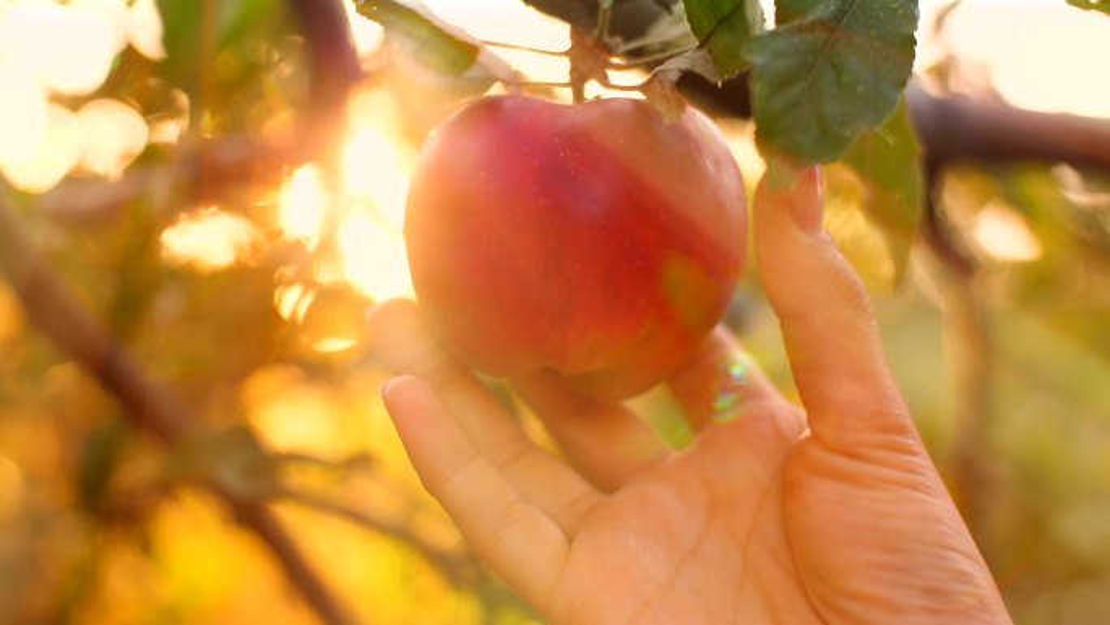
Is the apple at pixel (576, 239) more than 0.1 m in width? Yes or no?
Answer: no
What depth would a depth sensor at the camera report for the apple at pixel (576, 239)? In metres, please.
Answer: It's 0.384 m away.
